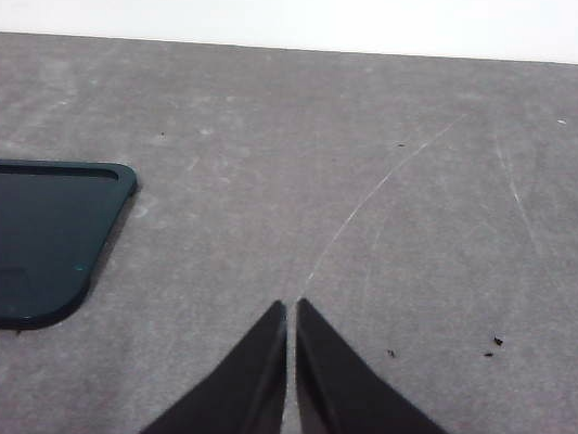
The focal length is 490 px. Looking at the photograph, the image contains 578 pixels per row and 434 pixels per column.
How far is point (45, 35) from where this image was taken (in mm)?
651

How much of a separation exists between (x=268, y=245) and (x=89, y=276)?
0.110 metres

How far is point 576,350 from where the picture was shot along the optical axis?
269 millimetres

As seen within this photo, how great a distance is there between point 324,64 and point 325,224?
0.347m

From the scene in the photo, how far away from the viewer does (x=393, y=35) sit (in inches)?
25.94

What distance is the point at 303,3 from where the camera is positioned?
635mm

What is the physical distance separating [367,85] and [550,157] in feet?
0.720

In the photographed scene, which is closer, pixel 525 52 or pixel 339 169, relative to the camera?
pixel 339 169

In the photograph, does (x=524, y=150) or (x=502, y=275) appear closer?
(x=502, y=275)

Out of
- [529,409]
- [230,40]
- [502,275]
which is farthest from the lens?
[230,40]

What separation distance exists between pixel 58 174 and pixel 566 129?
0.488 metres

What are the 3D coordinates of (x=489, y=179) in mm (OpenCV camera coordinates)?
(169, -32, 414)

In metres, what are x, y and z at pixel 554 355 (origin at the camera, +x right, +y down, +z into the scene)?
(0.142, 0.074, 0.266)

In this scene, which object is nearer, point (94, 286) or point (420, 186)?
point (94, 286)

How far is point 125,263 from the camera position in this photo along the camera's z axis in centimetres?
30.1

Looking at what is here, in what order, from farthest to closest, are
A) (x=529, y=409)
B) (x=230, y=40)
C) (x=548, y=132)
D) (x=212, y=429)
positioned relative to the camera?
(x=230, y=40) > (x=548, y=132) > (x=529, y=409) > (x=212, y=429)

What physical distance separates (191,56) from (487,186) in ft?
1.316

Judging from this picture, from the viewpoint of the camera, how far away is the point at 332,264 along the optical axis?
313mm

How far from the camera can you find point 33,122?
444 mm

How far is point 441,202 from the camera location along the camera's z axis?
1.247ft

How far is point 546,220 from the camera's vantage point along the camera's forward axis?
37.0 cm

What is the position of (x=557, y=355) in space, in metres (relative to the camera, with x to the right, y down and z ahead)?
(0.144, 0.074, 0.266)

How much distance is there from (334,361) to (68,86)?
20.42 inches
